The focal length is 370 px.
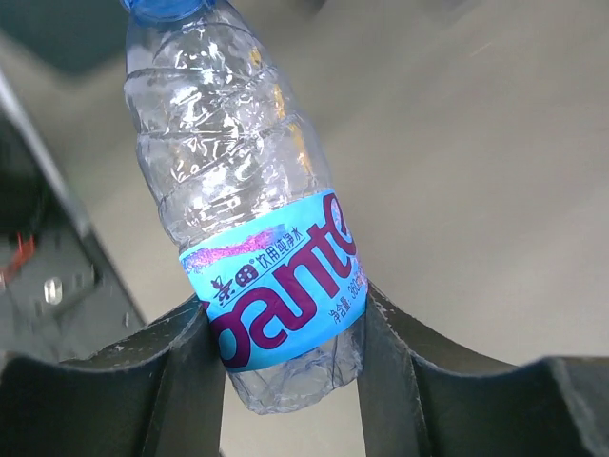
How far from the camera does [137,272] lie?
1.043 feet

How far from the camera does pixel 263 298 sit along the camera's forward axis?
103mm

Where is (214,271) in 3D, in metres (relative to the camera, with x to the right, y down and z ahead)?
(-0.026, 0.011, 0.107)

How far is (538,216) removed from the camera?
0.303 meters

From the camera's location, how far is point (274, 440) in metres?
0.288

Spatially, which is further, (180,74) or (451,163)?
(451,163)

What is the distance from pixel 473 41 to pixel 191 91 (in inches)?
12.41

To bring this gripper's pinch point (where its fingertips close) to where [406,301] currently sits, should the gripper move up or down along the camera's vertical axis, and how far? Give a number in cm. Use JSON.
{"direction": "down", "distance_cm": 3.6}

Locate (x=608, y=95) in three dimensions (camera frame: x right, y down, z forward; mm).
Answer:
(261, -117, 316)

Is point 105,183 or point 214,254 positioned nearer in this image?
point 214,254

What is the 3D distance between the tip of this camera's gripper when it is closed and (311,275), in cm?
4.4

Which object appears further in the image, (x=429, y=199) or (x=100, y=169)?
(x=100, y=169)

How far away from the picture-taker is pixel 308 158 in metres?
0.119

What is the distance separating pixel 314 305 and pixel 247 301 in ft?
0.061

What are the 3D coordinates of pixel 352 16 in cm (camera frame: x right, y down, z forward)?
(4.5, -20.1, 34.6)

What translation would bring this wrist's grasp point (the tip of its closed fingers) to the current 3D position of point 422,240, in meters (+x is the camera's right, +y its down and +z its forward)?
(0.101, -0.013, 0.157)

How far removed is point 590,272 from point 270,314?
303mm

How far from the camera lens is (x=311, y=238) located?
0.109m

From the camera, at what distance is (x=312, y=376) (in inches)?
4.38

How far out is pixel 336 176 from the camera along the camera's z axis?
0.321 metres

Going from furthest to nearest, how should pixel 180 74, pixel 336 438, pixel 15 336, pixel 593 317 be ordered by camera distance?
pixel 15 336 → pixel 593 317 → pixel 180 74 → pixel 336 438

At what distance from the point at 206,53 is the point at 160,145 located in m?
0.033

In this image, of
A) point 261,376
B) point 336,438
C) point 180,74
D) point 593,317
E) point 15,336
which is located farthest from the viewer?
point 15,336

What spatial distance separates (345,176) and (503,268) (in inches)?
5.85

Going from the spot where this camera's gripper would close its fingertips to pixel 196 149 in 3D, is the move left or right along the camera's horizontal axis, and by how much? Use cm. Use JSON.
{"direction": "left", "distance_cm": 2.9}

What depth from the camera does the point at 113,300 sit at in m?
0.314
